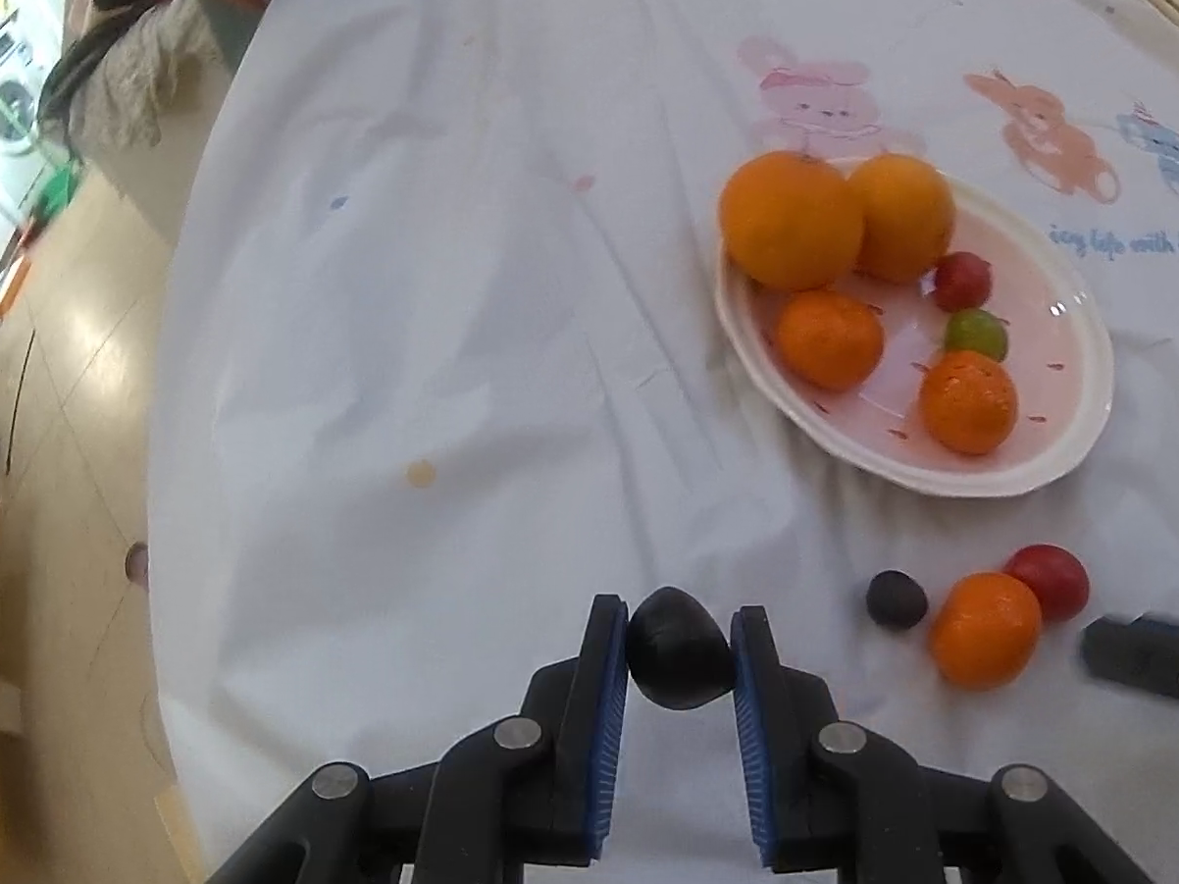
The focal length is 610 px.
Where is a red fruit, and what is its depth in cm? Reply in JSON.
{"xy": [1050, 579], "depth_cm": 19.9}
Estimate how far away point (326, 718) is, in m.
0.167
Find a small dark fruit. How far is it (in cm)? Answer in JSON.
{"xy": [895, 598], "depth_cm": 20.6}
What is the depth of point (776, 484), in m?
0.223
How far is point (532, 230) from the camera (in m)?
0.259
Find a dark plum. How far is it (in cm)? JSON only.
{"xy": [678, 658], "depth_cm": 10.8}
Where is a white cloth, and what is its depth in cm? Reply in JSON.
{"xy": [478, 330], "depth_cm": 23.1}
